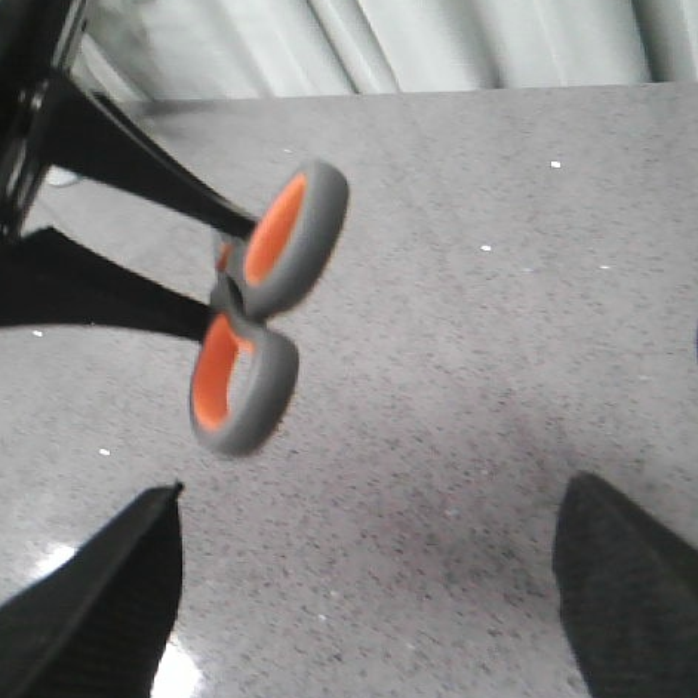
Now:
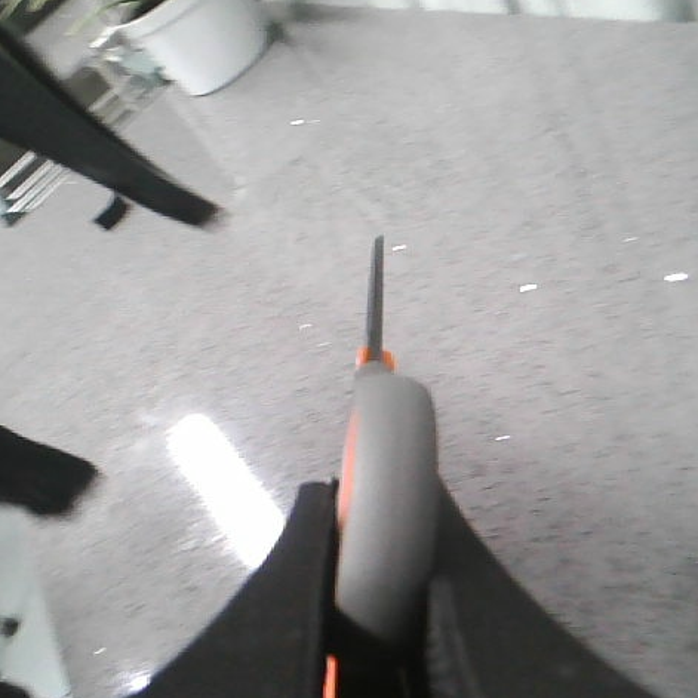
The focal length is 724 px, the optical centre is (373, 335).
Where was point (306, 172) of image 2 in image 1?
[181, 237]
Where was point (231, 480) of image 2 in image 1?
hidden
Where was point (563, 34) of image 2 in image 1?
[402, 105]
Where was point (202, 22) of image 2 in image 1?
hidden
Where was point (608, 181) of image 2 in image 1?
[459, 209]
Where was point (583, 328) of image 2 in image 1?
[458, 320]
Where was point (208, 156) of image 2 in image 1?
[74, 237]
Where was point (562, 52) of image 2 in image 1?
[403, 119]
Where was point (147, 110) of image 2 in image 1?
hidden
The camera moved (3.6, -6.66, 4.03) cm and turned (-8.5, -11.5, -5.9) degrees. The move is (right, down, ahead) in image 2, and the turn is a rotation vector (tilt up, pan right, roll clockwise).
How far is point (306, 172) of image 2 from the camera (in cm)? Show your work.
In image 1: (181, 237)
Lens distortion: small
Without the rotation = (181, 237) rotated by (8.5, 11.5, 5.9) degrees = (343, 117)
Shift in y = 117 − 172 = -55 px
Pixels from centre = 117 − 335 = -218 px
Depth = (focal length × move down − pixels from centre × move ahead) ÷ shift = (724 × (-6.66) − (-218) × 4.03) ÷ (-55) = (-4821.84 − (-878.54)) ÷ (-55) = -3943.3 ÷ (-55) = 71.7 cm
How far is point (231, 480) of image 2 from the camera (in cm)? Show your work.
In image 1: hidden, so can't triangulate
Depth ≈ 49.0 cm
